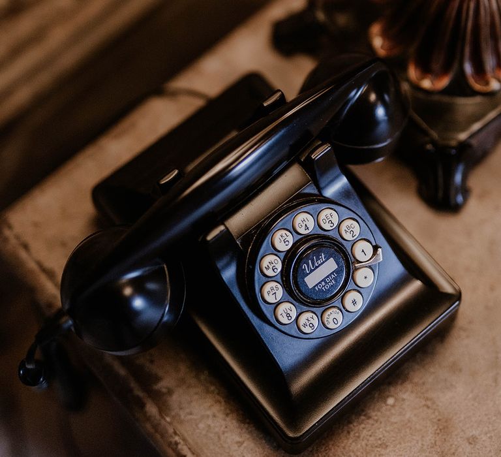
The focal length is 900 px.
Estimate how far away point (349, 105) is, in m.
0.520
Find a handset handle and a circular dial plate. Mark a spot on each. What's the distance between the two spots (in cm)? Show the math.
Handset handle: at (238, 170), depth ≈ 47.3 cm
Circular dial plate: at (316, 272), depth ≈ 52.4 cm
Offset in the image plane ≈ 7.1 cm
Depth offset = 52.4 - 47.3 = 5.1 cm
Distance = sqrt(offset in the image plane^2 + depth offset^2) = sqrt(7.1^2 + 5.1^2) = 8.7 cm
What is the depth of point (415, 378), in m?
0.573
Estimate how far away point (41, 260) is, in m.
0.629
